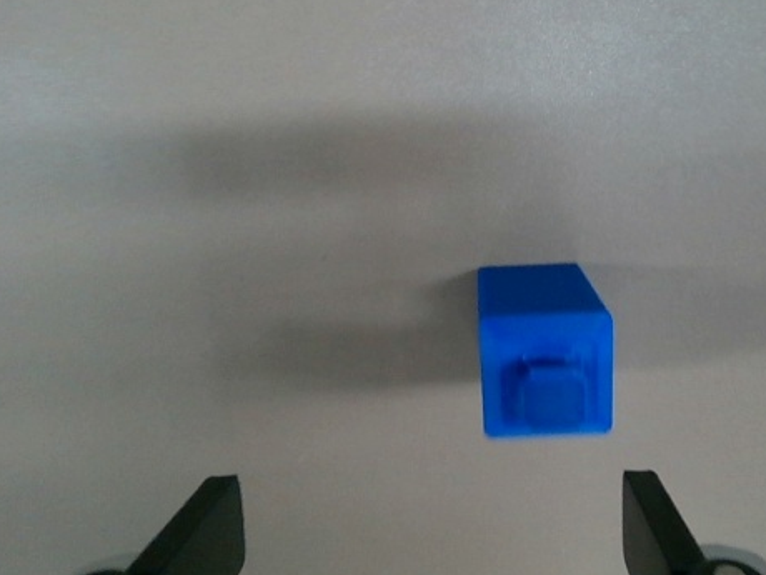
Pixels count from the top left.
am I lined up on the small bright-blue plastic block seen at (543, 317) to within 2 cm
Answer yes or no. No.
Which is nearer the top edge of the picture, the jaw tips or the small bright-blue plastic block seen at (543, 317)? The small bright-blue plastic block seen at (543, 317).
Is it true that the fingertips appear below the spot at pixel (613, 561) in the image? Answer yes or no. No.
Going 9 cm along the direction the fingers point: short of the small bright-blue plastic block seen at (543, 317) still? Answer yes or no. No.
